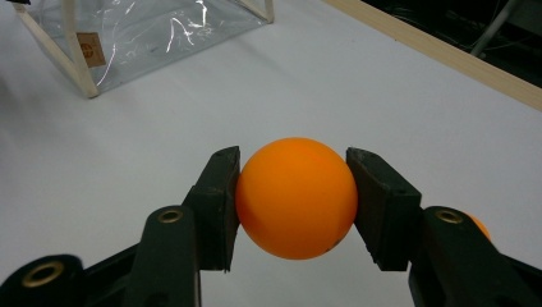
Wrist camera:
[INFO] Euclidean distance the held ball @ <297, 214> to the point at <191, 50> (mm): 312
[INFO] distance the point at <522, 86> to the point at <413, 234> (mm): 427
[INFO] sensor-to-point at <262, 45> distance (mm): 347
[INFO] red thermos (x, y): not visible
